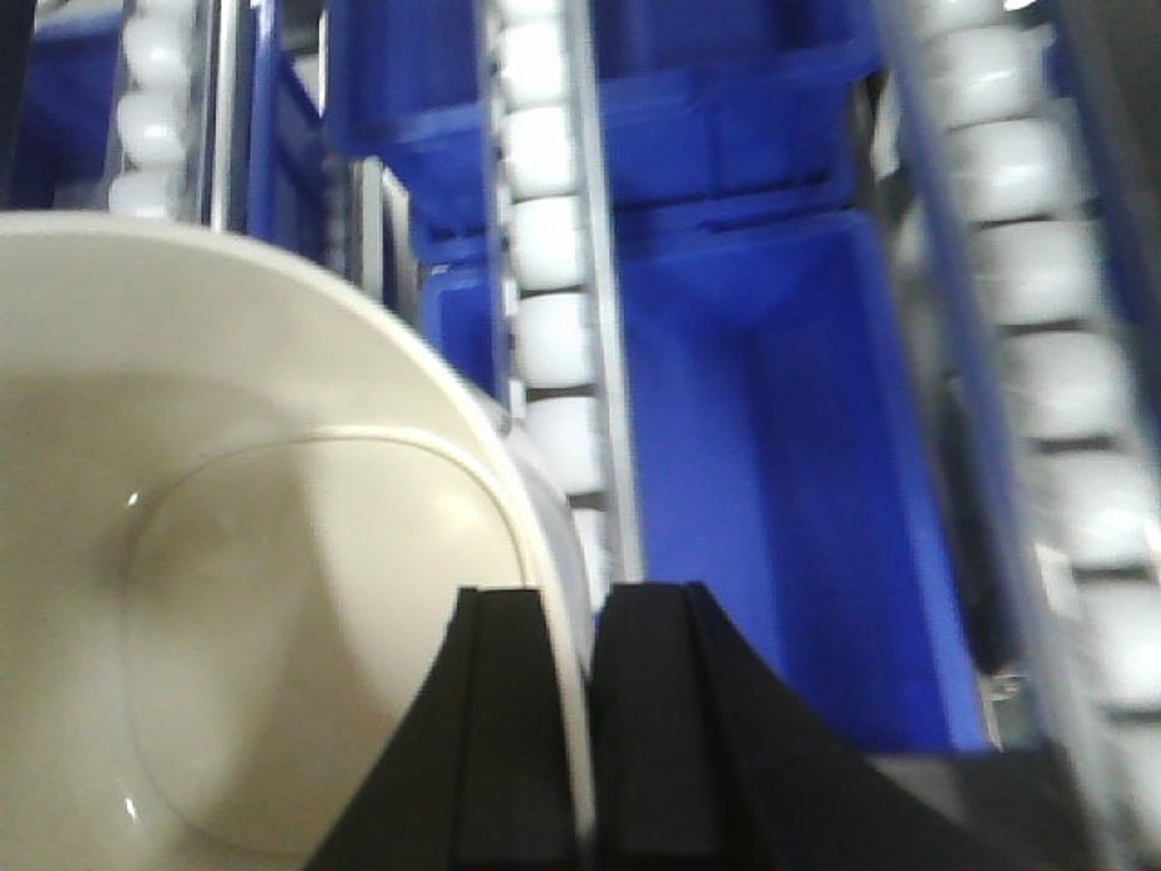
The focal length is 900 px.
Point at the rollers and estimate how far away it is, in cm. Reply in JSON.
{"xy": [546, 238], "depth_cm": 29.1}
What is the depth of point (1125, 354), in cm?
25.2
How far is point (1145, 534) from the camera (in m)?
0.236
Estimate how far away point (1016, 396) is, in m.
0.257
